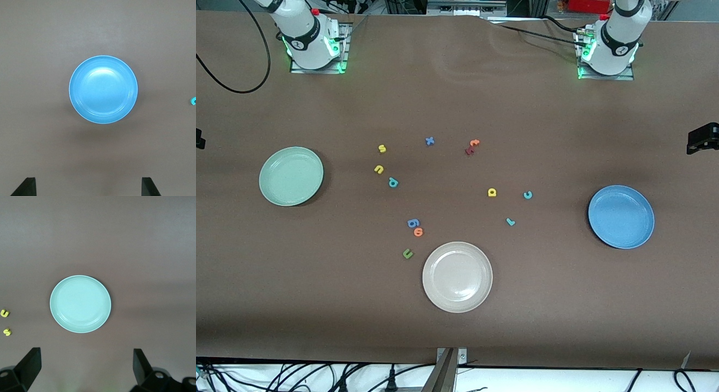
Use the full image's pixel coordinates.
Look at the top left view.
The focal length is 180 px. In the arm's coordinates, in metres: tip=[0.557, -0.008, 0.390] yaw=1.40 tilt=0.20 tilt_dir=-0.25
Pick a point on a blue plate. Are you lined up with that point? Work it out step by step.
Blue plate: pixel (103, 89)
Going straight down, the gripper lands at: (99, 96)
Offset right in the image: about 0.015 m
Offset up in the image: about 0.022 m
Image right, in the arm's axes = (cos(yaw), sin(yaw)) = (cos(1.40), sin(1.40)) = (0.170, 0.985)
Image up, in the arm's axes = (-sin(yaw), cos(yaw)) = (-0.985, 0.170)
Move = offset right * image right + offset up * image up = 0.015 * (0.170, 0.985) + 0.022 * (-0.985, 0.170) = (-0.019, 0.019) m
Target = tip + move = (0.557, -0.008) + (-0.019, 0.019) = (0.538, 0.011) m
Length of the move = sqrt((-0.019)^2 + 0.019^2) = 0.027 m
Lined up (within 0.02 m)? 0.027 >= 0.02, so no
